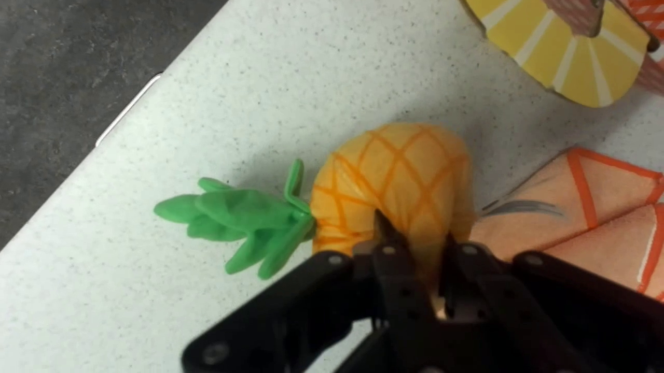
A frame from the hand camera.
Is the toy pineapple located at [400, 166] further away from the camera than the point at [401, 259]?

Yes.

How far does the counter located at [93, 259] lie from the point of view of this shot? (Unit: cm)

26.3 centimeters.

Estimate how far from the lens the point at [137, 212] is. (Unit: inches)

10.0 inches.

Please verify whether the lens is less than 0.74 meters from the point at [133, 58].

No.

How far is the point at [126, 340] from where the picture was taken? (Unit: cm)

28.3 centimeters.

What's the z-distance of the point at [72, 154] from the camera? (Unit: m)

1.157 meters.

